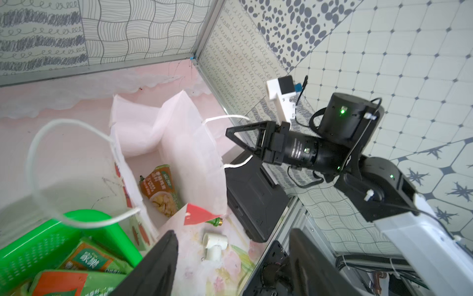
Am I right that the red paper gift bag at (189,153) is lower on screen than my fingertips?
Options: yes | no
no
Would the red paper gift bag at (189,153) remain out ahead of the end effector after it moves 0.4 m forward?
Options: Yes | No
No
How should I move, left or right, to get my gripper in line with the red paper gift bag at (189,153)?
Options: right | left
left
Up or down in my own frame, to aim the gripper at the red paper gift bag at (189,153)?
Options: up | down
down
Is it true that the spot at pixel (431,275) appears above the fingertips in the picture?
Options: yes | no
no
